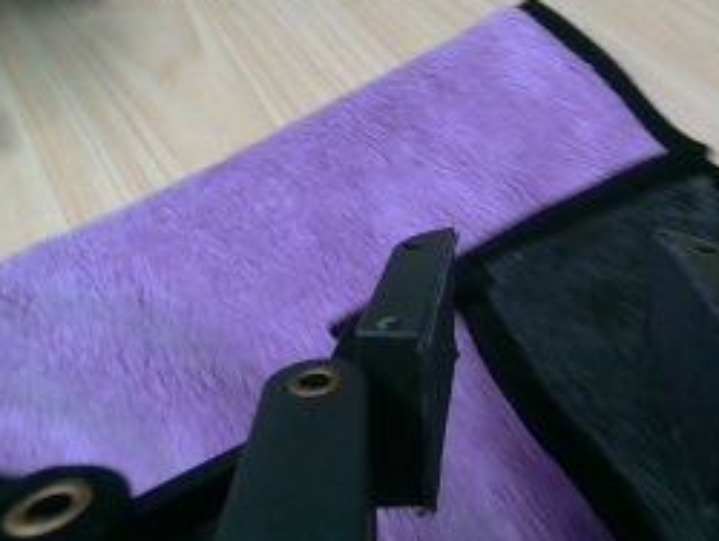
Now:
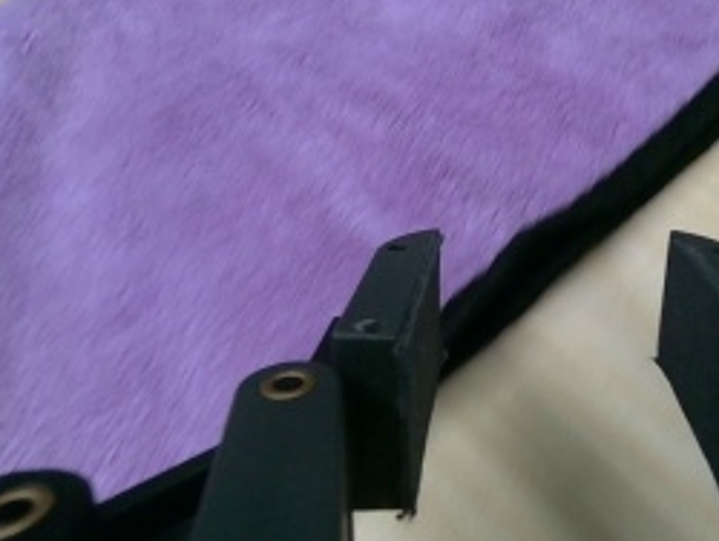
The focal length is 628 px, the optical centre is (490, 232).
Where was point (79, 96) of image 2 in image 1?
[85, 409]
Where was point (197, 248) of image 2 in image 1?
out of view
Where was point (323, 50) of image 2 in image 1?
hidden
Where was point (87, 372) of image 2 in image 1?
out of view
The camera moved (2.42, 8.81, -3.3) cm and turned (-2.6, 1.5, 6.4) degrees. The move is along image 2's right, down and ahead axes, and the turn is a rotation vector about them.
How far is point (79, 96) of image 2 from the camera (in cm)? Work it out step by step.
Same point in image 1: (85, 409)
Lens distortion: small
With the camera's turn undone = (85, 409) rotated by (2.6, -1.5, -6.4) degrees = (88, 426)
Shift in y = 426 − 96 = 330 px
Pixels from centre = 426 − 232 = 194 px
Depth = (focal length × move down − pixels from centre × move ahead) / shift = (628 × 8.81 − 194 × (-3.3)) / 330 = (5532.68 − (-640.2)) / 330 = 6172.88 / 330 = 18.7 cm
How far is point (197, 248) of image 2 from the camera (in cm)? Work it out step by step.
Same point in image 1: out of view, so can't triangulate
Depth by eye ≈ 15.6 cm
